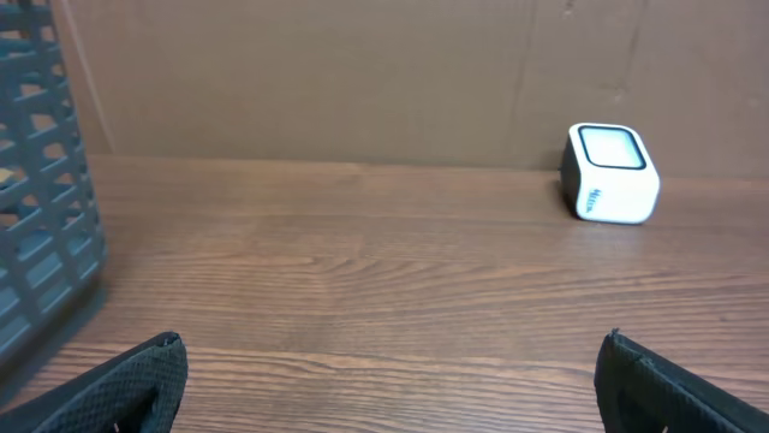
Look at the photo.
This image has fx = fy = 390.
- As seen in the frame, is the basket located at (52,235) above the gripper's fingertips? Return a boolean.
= True
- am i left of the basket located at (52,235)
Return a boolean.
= False
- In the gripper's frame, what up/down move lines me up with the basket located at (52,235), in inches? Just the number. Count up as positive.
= -2.1
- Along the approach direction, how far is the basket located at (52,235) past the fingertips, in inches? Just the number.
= 6.2
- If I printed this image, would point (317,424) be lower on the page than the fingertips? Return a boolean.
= True
